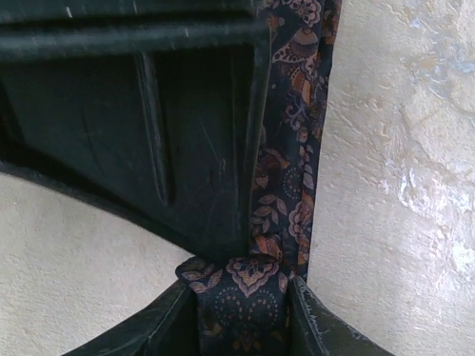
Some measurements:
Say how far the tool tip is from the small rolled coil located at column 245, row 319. 2.3 cm.
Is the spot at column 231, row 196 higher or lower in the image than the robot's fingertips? Higher.
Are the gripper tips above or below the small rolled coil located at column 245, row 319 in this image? Above.
